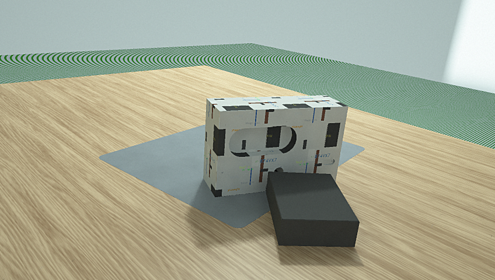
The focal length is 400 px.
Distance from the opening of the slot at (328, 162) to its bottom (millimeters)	3
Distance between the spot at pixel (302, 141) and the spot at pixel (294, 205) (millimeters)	111
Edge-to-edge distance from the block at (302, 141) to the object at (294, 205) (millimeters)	6
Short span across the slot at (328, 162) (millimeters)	8
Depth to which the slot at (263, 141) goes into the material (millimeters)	13
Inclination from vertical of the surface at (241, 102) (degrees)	90
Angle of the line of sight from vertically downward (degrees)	69
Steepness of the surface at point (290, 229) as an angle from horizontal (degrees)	90
